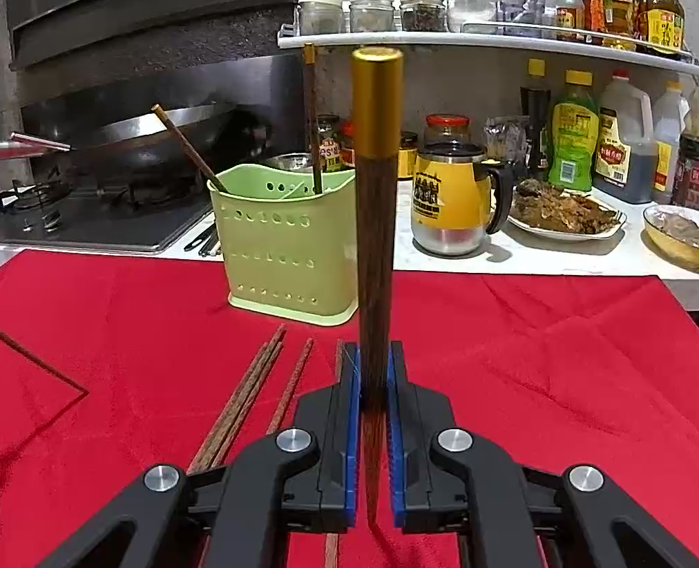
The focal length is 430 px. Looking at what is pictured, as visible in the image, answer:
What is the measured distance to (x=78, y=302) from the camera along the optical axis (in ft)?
1.50

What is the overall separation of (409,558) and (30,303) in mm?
533

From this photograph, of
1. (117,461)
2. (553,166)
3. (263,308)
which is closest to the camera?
(117,461)

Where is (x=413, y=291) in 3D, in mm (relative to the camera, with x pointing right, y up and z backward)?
(69, -8, -457)

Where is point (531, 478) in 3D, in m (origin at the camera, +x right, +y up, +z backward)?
(0.035, -0.039, -0.072)

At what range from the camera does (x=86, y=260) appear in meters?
0.56

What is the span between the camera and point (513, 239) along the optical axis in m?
0.56

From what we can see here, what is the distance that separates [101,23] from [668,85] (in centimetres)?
127.0

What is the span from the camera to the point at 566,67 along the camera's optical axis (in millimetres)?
662

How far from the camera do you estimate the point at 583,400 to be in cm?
29.6

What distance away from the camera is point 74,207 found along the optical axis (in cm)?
76.2

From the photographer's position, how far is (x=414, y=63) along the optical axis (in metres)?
0.75

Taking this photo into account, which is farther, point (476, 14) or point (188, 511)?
point (476, 14)

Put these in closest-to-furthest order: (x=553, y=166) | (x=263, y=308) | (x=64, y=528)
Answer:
(x=64, y=528)
(x=263, y=308)
(x=553, y=166)

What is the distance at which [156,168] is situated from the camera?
66.1 centimetres

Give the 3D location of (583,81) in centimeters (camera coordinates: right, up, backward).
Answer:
(44.0, 37.4, -64.7)

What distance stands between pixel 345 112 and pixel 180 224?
0.41m

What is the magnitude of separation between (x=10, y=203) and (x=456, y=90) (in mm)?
1095

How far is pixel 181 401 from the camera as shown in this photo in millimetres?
325

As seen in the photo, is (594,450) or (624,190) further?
(624,190)

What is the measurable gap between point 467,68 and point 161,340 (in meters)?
0.72

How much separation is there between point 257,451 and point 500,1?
0.79 meters

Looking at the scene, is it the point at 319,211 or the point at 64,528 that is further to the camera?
the point at 319,211
